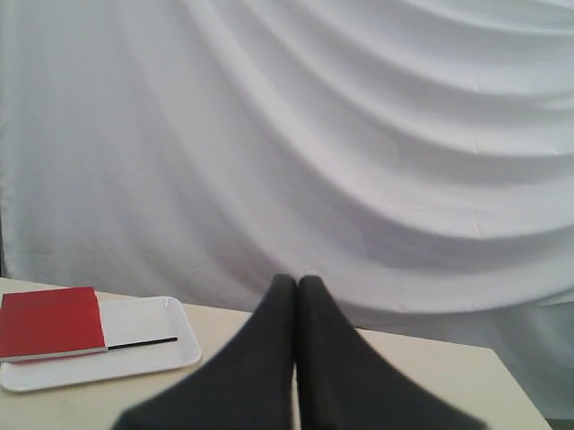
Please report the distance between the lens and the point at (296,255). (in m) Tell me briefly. Roughly 1.41m from the viewpoint.
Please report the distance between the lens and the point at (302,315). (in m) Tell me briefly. Roughly 0.10m from the viewpoint.
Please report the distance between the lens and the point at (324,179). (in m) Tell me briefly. Roughly 1.33m from the viewpoint.
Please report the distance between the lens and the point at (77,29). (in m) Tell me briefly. Roughly 1.21m from the viewpoint.
